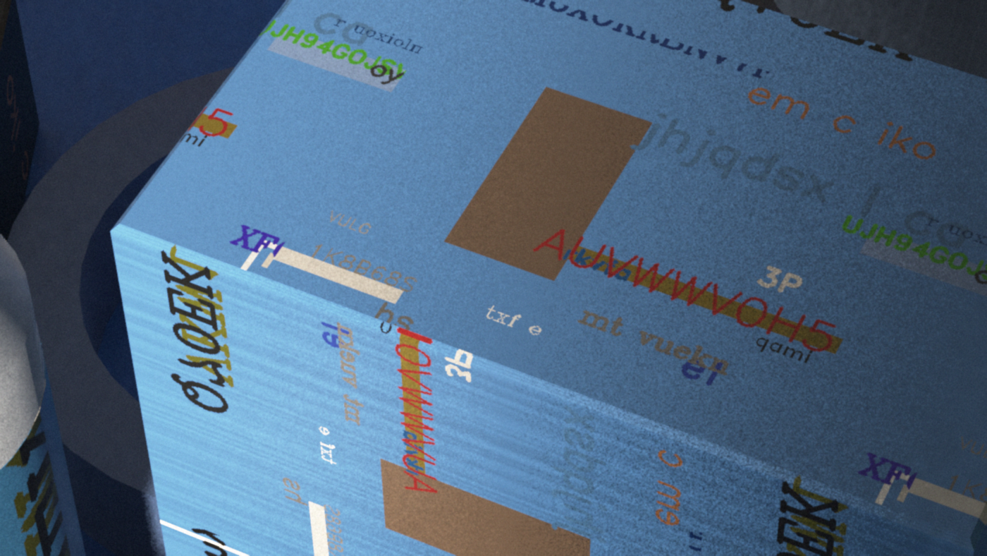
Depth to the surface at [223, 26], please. It's about 0.580 m away.
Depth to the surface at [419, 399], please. It's about 0.317 m away.
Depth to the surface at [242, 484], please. It's about 0.347 m away.
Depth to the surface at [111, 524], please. It's about 0.490 m away.
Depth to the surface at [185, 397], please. It's about 0.339 m away.
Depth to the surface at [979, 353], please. It's about 0.307 m away.
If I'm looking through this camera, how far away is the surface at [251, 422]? The surface at [251, 422] sits about 0.336 m away.
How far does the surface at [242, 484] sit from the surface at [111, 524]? Estimated: 0.148 m.
